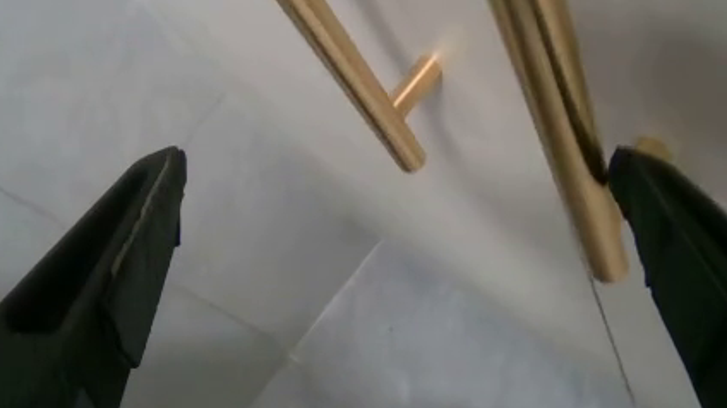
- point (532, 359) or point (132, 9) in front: point (132, 9)
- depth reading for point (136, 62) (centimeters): 47.0
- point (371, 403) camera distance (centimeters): 77.9
